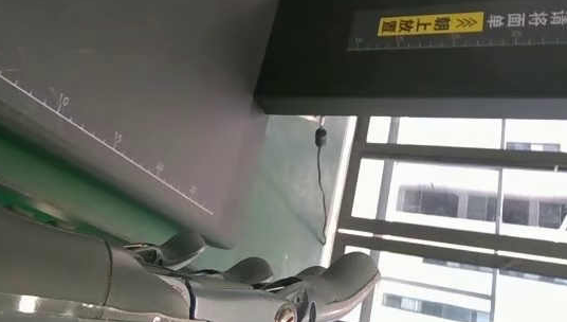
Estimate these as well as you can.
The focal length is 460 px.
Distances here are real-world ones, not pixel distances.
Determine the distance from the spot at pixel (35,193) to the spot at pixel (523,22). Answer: Around 39.5 centimetres.
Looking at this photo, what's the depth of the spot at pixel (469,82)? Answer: Around 38.8 centimetres.
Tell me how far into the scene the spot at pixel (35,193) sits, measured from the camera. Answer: Around 26.1 centimetres.
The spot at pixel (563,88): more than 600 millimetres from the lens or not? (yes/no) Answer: No.
